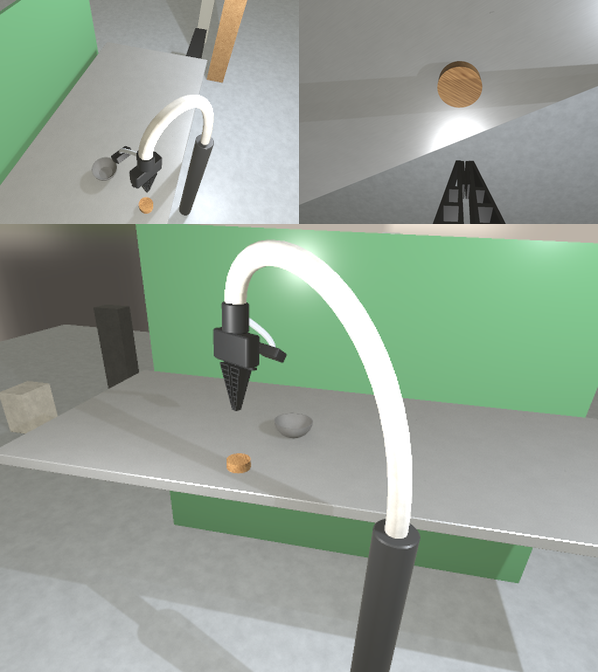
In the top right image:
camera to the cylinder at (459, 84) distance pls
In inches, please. 9.8 in
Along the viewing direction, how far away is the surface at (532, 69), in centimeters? 25.7 cm
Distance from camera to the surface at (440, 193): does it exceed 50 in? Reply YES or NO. YES
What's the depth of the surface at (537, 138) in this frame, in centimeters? 142.1 cm
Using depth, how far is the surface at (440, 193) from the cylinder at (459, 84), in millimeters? 1769 mm
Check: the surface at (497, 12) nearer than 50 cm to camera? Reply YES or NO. YES
